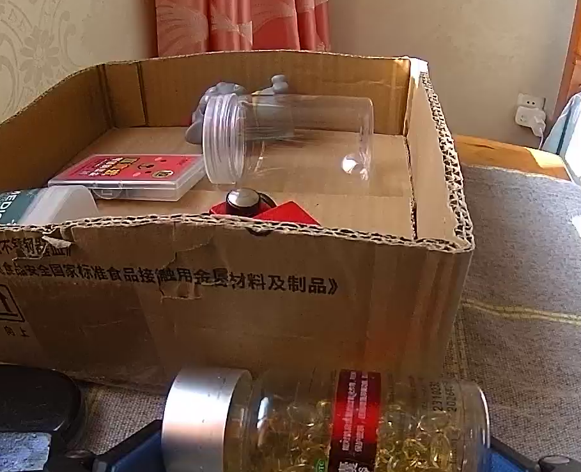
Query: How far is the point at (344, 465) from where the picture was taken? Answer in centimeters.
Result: 10.6 centimeters.
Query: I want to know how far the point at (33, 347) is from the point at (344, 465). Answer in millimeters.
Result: 135 millimeters.
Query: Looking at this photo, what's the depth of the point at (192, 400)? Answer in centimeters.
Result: 11.5 centimeters.
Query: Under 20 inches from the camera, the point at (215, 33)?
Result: No.
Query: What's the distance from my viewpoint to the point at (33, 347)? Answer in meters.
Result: 0.170 meters.
